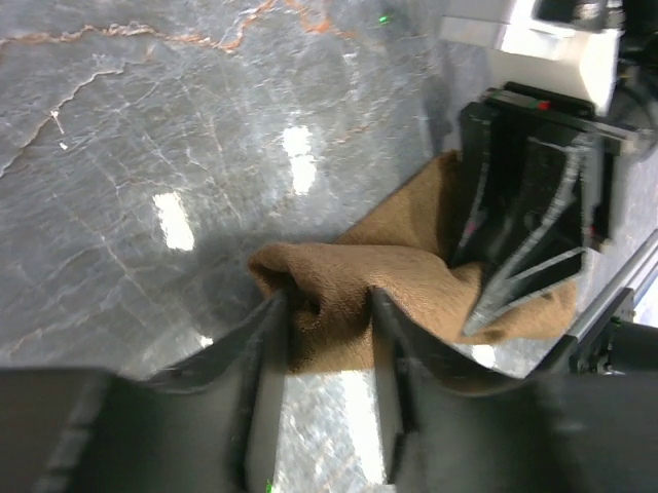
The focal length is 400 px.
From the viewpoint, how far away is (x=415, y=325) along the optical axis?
107 millimetres

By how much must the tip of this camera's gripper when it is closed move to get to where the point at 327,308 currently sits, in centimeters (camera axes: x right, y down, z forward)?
(-0.1, 0.4, 0.1)

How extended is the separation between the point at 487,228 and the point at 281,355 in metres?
0.163

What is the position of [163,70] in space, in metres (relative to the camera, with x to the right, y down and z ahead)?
(-0.061, -0.063, 0.142)

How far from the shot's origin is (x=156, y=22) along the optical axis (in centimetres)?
13.8

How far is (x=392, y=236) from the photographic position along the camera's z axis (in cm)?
22.4

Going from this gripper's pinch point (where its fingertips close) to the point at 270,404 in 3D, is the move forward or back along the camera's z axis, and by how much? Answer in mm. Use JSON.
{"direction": "back", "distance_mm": 46}

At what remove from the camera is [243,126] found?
0.535 feet

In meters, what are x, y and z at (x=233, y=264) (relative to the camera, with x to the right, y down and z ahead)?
(-0.042, 0.007, 0.167)

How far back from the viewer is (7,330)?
0.121 meters

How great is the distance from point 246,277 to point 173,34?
0.314 feet

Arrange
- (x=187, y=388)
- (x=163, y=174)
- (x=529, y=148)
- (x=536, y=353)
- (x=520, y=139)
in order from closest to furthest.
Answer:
(x=187, y=388) → (x=163, y=174) → (x=529, y=148) → (x=520, y=139) → (x=536, y=353)

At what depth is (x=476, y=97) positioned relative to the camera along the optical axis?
26.8 centimetres

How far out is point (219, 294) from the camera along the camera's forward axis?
0.541 ft

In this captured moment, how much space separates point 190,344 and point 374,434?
135 mm

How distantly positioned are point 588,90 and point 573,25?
1.25 inches

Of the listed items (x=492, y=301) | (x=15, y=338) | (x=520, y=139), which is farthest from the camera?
(x=492, y=301)

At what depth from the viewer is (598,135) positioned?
0.555ft

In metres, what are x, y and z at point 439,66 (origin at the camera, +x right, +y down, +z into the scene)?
(0.063, -0.109, 0.240)

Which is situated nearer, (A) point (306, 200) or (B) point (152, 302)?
(B) point (152, 302)

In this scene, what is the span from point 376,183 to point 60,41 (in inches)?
5.71

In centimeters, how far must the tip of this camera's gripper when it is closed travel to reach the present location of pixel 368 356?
3.9

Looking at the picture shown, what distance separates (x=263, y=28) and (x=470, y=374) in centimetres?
15.5

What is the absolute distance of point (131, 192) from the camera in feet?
0.457

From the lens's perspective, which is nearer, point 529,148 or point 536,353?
point 529,148

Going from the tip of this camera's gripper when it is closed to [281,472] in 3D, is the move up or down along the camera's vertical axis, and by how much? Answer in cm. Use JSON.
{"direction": "down", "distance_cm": 9.2}

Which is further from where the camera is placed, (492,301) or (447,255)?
(447,255)
